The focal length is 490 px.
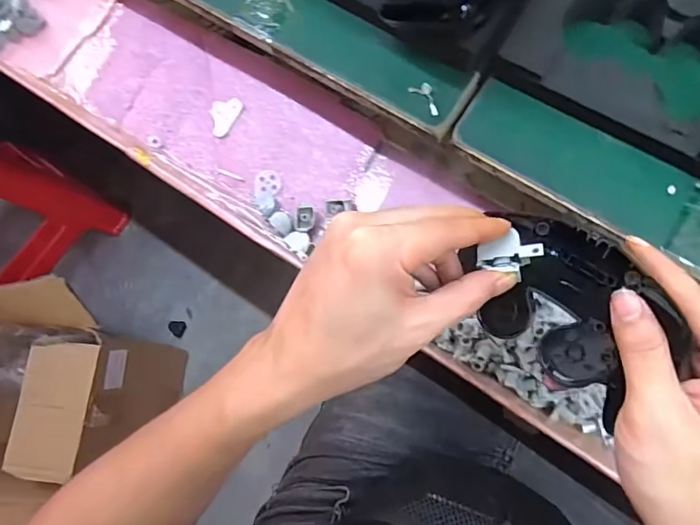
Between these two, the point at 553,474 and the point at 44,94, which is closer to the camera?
the point at 553,474

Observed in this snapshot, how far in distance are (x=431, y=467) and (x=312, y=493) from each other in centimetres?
12.5

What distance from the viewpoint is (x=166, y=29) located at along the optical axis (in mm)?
567

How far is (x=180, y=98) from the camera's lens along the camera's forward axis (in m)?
0.55

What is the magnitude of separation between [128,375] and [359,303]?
0.82 meters

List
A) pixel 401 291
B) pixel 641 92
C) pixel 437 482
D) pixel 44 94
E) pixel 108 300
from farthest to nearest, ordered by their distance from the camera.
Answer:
pixel 108 300, pixel 44 94, pixel 437 482, pixel 641 92, pixel 401 291

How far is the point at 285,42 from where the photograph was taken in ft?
1.43

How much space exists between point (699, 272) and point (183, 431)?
36.7 centimetres

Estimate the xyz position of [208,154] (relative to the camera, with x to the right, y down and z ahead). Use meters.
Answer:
(-0.155, -0.119, 0.536)

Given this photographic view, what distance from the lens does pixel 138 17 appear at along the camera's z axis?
0.58 m

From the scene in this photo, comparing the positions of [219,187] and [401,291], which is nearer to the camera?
[401,291]

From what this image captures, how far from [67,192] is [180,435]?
106.6 centimetres

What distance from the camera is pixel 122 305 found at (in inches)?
47.68

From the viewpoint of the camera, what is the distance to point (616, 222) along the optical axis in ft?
1.20

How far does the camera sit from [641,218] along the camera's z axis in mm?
362

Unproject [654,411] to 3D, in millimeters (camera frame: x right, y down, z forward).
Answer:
(144, 70, 231)

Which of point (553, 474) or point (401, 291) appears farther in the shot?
point (553, 474)

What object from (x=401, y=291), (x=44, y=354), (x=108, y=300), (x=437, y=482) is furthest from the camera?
(x=108, y=300)

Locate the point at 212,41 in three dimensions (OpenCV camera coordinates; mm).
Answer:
(-154, -248, 550)

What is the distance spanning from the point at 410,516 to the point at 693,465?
9.35 inches

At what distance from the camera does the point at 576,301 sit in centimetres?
29.0

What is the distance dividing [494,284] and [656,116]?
20.6 centimetres

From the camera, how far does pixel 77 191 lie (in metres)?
1.19
